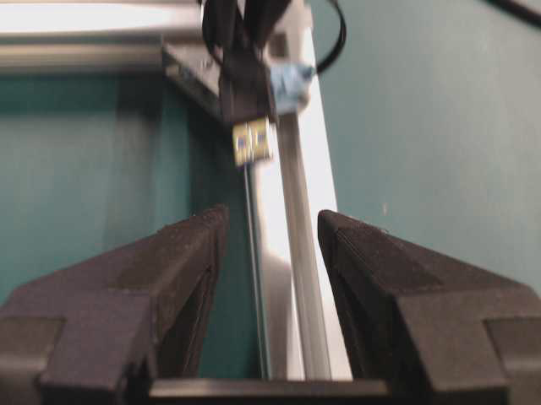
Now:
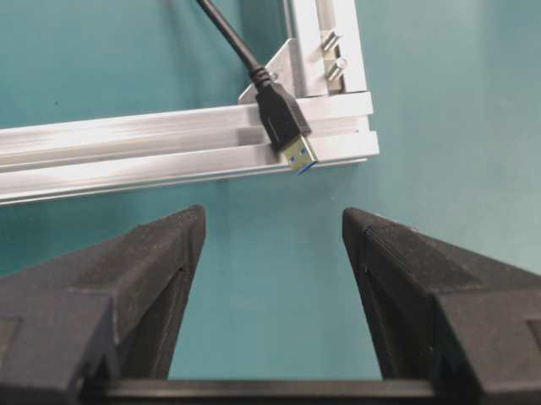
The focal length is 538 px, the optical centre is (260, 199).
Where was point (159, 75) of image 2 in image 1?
out of view
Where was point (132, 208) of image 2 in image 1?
out of view
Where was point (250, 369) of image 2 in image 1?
out of view
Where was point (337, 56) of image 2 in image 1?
out of view
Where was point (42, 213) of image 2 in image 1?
out of view
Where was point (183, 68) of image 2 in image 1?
out of view
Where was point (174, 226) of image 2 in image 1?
on the gripper
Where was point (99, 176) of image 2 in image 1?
out of view
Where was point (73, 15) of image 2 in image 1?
out of view
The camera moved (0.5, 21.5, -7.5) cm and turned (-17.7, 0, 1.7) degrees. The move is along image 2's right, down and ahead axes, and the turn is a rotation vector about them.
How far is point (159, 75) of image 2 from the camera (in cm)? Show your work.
Match in image 1: out of view, so can't triangulate
Depth by eye: about 26.3 cm
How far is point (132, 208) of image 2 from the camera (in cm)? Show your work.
Match in image 1: out of view, so can't triangulate
Depth by eye: about 25.7 cm
